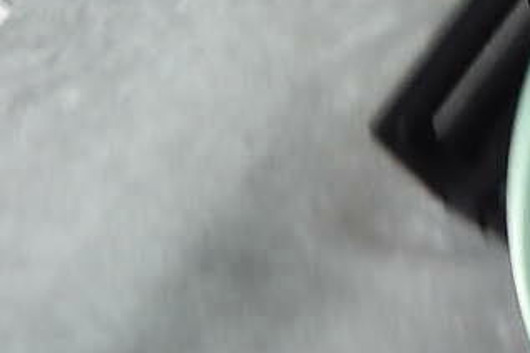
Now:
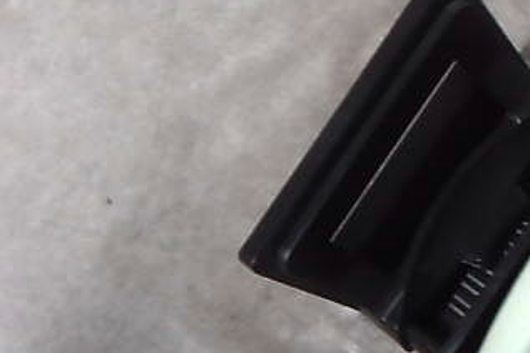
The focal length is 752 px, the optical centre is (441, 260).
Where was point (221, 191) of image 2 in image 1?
[339, 131]
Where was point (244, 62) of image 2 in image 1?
[361, 38]
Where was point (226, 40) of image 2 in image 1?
[348, 24]
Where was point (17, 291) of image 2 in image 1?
[173, 215]
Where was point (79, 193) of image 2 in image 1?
[227, 140]
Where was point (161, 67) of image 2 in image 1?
[296, 46]
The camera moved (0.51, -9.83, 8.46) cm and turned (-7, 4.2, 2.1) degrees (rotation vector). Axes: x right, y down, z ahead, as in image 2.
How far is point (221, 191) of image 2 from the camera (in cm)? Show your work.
Match in image 1: (339, 131)
Lens distortion: small
Corrected for the turn = (339, 131) rotated by (7, -4.2, -2.1) degrees = (272, 37)
Shift in y = 37 - 191 = -154 px
Pixels from centre = 37 - 260 = -223 px
Depth = (focal length * move down - pixels from centre * move ahead) / shift = (752 * (-9.83) - (-223) * 8.46) / (-154) = (-7392.16 - (-1886.58)) / (-154) = -5505.58 / (-154) = 35.8 cm
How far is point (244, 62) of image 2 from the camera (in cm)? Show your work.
Match in image 1: (361, 38)
Lens distortion: small
Corrected for the turn = (361, 38) rotated by (7, -4.2, -2.1) degrees = (289, -65)
Shift in y = -65 - 62 = -127 px
Pixels from centre = -65 - 260 = -325 px
Depth = (focal length * move down - pixels from centre * move ahead) / shift = (752 * (-9.83) - (-325) * 8.46) / (-127) = (-7392.16 - (-2749.5)) / (-127) = -4642.66 / (-127) = 36.6 cm
